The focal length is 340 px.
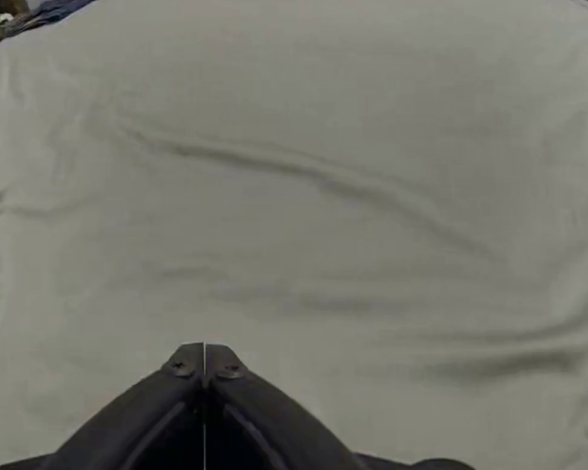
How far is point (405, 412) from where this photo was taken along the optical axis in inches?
5.65

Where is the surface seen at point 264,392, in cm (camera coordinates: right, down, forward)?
(-0.6, 4.3, 8.8)

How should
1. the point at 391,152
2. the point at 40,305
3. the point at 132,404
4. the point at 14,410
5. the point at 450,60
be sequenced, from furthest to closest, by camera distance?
1. the point at 450,60
2. the point at 391,152
3. the point at 40,305
4. the point at 14,410
5. the point at 132,404

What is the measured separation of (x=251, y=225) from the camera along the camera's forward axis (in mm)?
212

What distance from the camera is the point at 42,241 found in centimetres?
20.5

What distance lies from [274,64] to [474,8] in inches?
16.33

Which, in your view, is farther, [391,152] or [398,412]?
[391,152]

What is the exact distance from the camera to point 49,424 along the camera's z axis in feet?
0.431

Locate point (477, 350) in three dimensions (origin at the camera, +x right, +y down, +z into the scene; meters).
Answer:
(0.096, 0.059, 0.159)

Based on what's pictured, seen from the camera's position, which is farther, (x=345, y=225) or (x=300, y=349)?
(x=345, y=225)

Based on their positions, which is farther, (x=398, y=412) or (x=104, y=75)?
(x=104, y=75)

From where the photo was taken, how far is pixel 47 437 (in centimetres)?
12.7

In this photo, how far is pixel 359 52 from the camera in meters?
0.356

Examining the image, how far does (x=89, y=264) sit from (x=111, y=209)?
49mm

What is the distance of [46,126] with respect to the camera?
0.307 m

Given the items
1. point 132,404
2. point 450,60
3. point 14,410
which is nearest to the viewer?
point 132,404

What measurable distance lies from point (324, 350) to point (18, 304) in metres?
0.194

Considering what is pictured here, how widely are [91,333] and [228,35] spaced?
42.3 centimetres

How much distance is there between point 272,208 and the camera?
22.0 cm

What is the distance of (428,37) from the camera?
0.383 metres

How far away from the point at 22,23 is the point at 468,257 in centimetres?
125.7

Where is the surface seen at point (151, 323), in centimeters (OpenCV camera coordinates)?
(-7.4, 5.0, 17.1)

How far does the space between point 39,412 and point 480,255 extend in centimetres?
26.3
